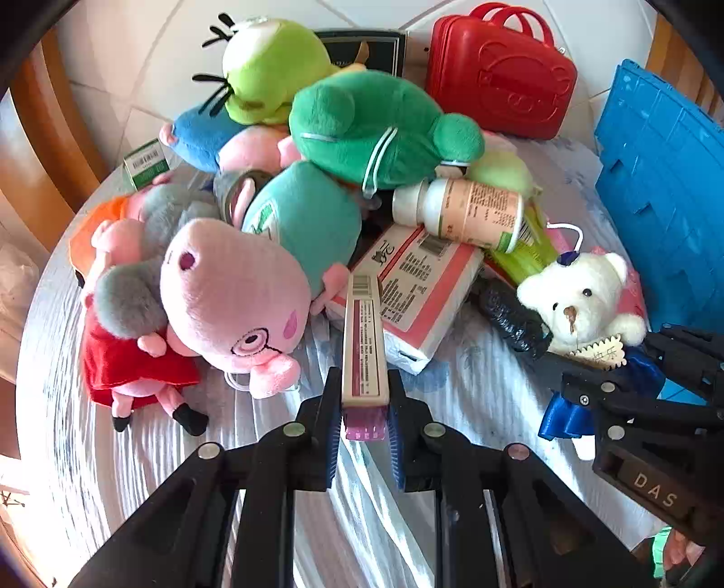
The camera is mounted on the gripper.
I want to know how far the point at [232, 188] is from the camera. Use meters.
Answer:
The camera is 0.213 meters from the point at [232, 188].
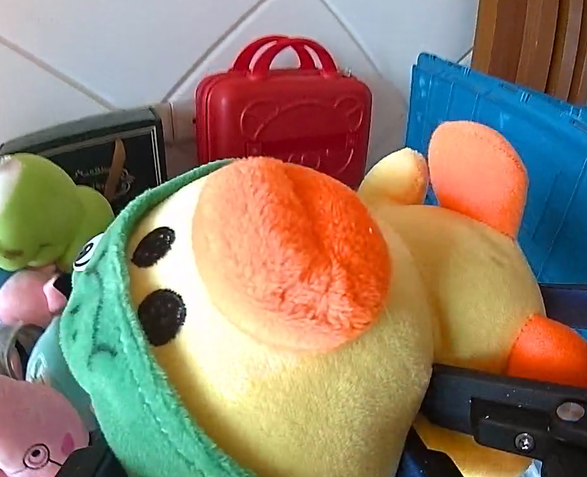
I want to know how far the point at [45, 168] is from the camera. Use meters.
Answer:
The camera is 0.364 meters from the point at [45, 168].
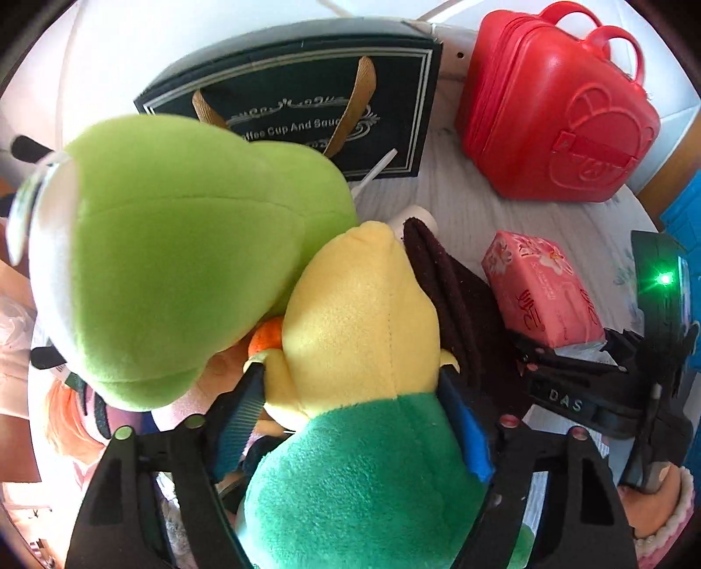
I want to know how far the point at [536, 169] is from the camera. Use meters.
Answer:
The camera is 0.229 meters from the point at [536, 169].
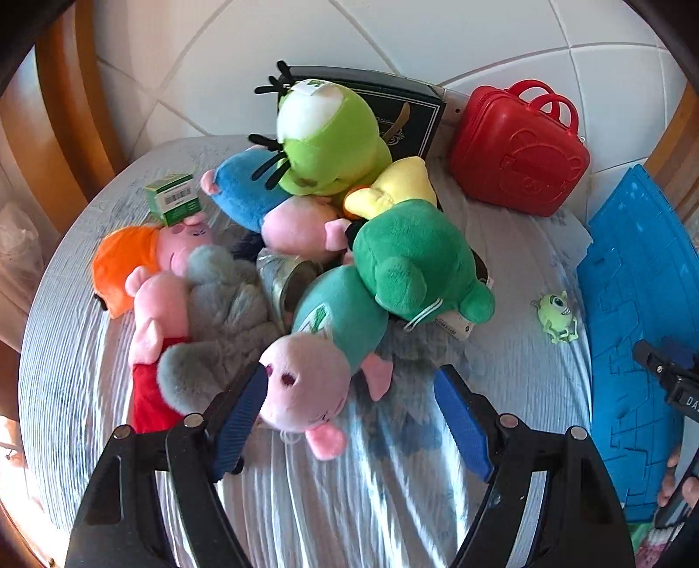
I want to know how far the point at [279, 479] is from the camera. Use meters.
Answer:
The camera is 0.234 meters from the point at [279, 479].
